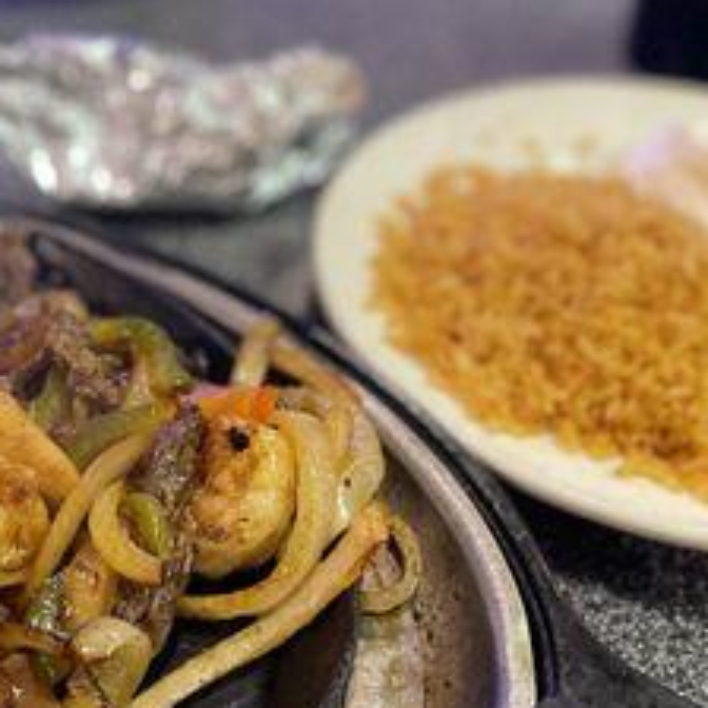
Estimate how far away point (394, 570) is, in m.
0.29
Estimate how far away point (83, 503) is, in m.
0.27
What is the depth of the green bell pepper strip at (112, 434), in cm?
27.7
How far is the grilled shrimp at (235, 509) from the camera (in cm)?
27.2
